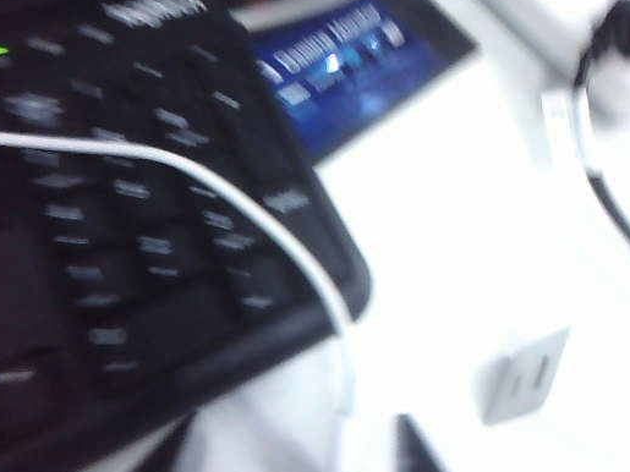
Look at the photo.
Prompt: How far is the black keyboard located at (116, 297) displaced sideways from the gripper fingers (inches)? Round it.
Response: left: 2 in

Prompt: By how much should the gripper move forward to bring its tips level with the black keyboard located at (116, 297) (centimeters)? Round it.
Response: 5 cm

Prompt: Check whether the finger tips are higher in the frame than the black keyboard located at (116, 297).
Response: no

